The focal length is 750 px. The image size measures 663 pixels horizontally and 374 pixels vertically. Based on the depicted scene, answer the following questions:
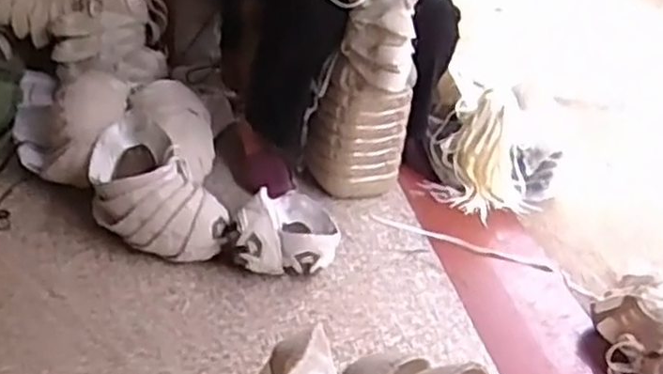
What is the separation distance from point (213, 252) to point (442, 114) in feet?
2.269

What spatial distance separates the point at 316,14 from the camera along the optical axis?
1.448 meters

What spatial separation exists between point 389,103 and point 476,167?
26.9 cm

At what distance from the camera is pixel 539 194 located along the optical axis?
5.588 ft

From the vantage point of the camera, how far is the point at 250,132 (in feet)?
5.295

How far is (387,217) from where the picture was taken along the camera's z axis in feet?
5.084

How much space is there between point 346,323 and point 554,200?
69.9 cm

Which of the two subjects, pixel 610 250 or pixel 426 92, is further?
pixel 610 250

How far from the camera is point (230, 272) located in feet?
4.368

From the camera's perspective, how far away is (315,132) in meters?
1.560

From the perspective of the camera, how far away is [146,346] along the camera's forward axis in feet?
3.798

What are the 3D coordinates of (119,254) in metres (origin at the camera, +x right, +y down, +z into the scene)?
(-0.374, 0.119, 1.334)

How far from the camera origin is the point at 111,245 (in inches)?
53.25

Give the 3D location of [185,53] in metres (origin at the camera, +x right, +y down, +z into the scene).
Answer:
(-0.411, -0.377, 2.107)

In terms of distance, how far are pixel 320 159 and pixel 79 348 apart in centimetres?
63.1

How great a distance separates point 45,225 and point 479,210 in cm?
85.9

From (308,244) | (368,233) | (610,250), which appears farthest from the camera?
(610,250)

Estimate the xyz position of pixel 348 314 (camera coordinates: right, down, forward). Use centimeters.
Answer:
(2.9, 21.4, 126.1)

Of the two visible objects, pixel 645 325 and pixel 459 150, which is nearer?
pixel 645 325

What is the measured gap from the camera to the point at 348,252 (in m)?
1.420

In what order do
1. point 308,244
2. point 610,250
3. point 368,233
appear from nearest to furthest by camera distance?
1. point 308,244
2. point 368,233
3. point 610,250

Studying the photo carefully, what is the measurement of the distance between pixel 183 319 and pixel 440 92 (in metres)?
0.872

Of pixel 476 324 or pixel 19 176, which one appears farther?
pixel 19 176
